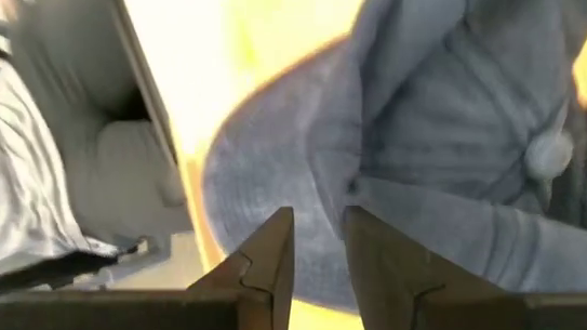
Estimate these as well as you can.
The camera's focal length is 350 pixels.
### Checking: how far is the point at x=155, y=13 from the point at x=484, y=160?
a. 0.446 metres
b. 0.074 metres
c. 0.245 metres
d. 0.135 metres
c. 0.245 metres

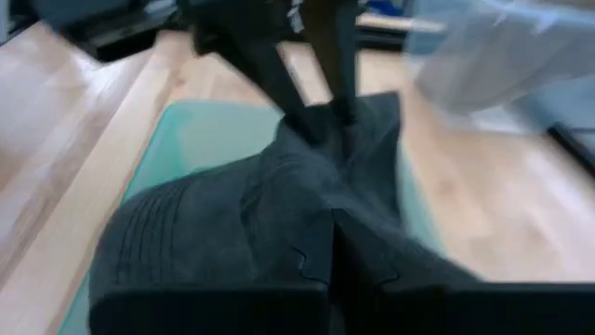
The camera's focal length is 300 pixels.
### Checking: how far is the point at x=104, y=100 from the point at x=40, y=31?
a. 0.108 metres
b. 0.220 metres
b. 0.220 metres

